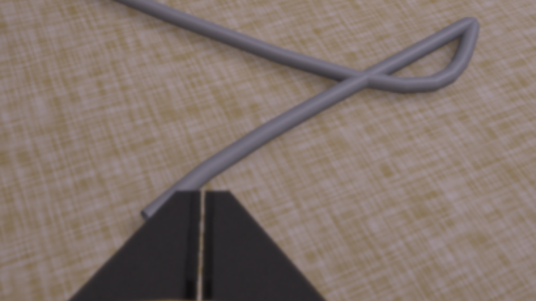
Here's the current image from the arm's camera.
Operator: In which direction and by how much should the end effector translate sideways to align with the point at [519, 39]? (Unit: inches)
Robot: 4.6 inches to the right
Operator: Where along the depth axis is the point at [534, 176], counting from the camera? (Unit: inches)
Robot: 7.9 inches
Operator: Looking at the image, how far left or right of the fingertips is the point at [534, 176]? (Unit: inches)
Robot: 4.1 inches to the right
Operator: Lateral offset direction of the point at [322, 140] relative to the TCP: left or right?
Robot: right
Operator: After a 6.3 inches push forward along its pointing axis, is the end effector still shy of the point at [519, 39]? Yes or no?
Robot: no
